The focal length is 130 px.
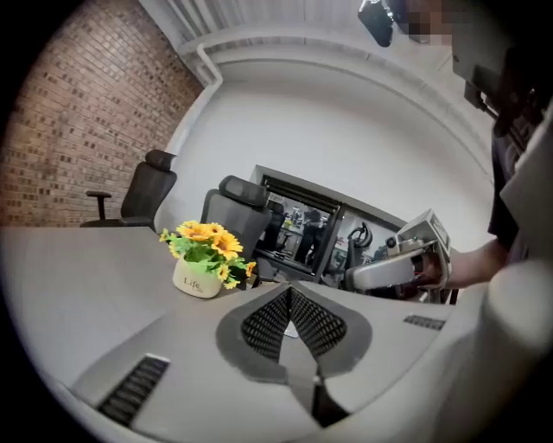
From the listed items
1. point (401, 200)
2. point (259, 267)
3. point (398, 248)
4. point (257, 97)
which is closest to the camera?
point (398, 248)

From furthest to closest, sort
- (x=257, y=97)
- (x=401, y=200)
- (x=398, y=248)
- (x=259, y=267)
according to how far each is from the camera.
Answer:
(x=257, y=97) > (x=401, y=200) > (x=259, y=267) > (x=398, y=248)

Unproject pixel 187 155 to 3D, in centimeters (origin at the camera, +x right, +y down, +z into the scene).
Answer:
(-123.1, -75.5, 128.9)

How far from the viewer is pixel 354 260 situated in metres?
0.640

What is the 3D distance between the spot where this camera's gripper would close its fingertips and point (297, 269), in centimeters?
137.0

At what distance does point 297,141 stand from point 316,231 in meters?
0.956

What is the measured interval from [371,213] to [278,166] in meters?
1.076

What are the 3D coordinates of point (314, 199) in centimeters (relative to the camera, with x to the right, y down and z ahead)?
(29.0, -17.9, 135.6)

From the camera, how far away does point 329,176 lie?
3.666ft

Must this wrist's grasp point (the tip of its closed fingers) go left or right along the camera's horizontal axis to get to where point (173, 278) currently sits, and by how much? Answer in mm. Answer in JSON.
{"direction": "left", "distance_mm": 279}

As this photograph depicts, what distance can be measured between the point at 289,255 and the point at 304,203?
24.13 inches

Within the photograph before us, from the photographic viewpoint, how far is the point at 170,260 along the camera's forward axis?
0.302 m

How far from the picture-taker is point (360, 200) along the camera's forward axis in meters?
1.078

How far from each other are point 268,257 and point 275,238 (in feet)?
0.750

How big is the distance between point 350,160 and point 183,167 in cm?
186.1

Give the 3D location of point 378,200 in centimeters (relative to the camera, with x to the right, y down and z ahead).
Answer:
(85.0, -14.9, 106.5)

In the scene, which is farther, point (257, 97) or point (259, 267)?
point (257, 97)

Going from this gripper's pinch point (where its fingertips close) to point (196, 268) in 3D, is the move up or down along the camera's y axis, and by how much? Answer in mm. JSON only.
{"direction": "down", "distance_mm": 55}

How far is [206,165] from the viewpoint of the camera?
1.245 metres

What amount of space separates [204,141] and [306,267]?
1916mm

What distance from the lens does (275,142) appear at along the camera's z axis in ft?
3.873

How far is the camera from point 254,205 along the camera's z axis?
92.2 cm

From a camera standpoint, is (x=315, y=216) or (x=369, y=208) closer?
(x=369, y=208)

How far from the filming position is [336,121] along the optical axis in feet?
3.707

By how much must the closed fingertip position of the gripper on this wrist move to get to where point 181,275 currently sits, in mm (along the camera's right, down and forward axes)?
(-242, 78, 116)

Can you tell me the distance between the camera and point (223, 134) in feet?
4.103
